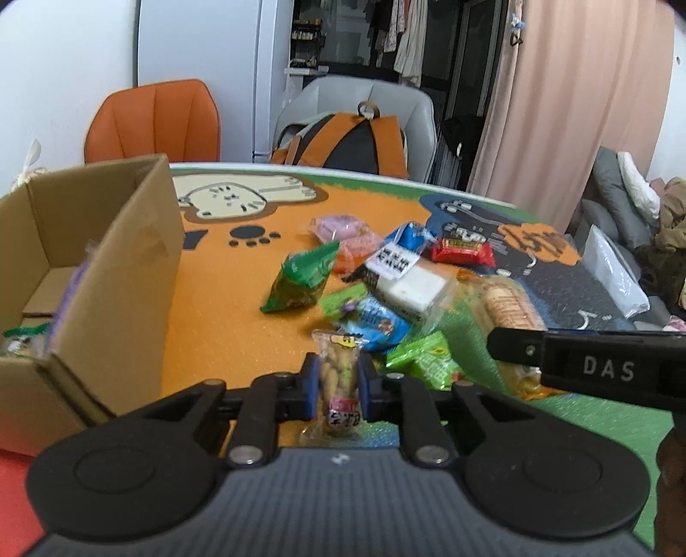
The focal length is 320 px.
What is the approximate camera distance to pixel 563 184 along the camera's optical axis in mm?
1480

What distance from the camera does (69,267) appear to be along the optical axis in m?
0.23

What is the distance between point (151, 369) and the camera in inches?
5.66

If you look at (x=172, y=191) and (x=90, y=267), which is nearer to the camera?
(x=90, y=267)

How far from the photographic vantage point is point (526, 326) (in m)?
0.16

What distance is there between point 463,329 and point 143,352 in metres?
0.22

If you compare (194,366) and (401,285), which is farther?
(401,285)

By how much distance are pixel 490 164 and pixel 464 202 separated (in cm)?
121.0

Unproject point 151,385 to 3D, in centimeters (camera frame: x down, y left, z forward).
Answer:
(5.1, 9.7, 13.9)

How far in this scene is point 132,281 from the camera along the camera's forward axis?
0.14m

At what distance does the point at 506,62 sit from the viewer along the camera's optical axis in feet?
3.64

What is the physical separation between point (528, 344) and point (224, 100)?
114.9 centimetres

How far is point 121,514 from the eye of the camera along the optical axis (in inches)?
1.37

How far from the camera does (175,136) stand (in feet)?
2.85

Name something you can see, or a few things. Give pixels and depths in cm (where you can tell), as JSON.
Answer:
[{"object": "open cardboard box", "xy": [89, 274], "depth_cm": 9.5}, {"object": "pink curtain", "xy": [575, 107], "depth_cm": 118.4}, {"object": "orange backpack", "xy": [355, 142], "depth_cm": 74.4}, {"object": "green packet", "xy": [302, 279], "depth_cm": 21.1}, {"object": "blue packet", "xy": [373, 321], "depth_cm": 20.8}, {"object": "small clear peanut packet", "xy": [340, 377]}]

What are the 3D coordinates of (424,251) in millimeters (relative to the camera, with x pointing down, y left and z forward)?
(-34, -84, 313)

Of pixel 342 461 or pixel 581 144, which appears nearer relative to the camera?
pixel 342 461

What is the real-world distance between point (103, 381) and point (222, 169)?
46.3cm
